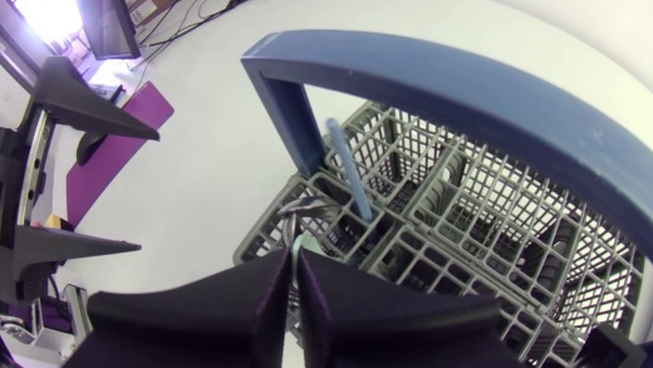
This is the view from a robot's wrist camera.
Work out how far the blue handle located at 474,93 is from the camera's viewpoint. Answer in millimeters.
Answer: 44 mm
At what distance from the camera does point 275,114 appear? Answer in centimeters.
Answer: 11.5 cm
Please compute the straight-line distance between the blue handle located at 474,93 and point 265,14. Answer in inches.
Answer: 26.2 in
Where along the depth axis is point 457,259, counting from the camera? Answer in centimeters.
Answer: 11.9 cm
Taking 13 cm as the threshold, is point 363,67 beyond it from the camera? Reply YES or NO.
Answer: NO
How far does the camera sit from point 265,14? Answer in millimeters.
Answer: 567 mm
